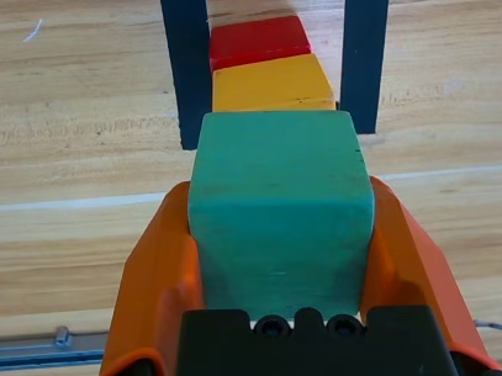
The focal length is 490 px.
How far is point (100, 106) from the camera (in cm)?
24.2
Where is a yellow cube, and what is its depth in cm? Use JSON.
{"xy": [289, 83], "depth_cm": 16.9}
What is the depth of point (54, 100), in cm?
23.8
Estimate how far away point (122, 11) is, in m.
0.216
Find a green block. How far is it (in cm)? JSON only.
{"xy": [280, 194], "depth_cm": 10.9}
